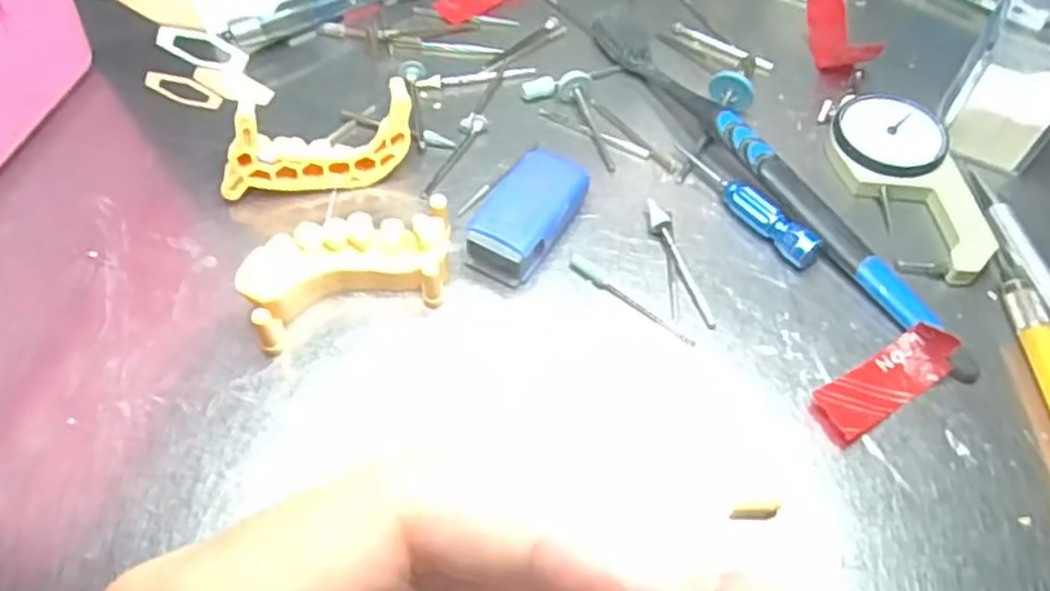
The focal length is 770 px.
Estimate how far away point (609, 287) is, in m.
0.23
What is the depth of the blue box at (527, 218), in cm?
24.3
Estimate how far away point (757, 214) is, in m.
0.25
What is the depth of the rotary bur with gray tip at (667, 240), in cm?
24.1
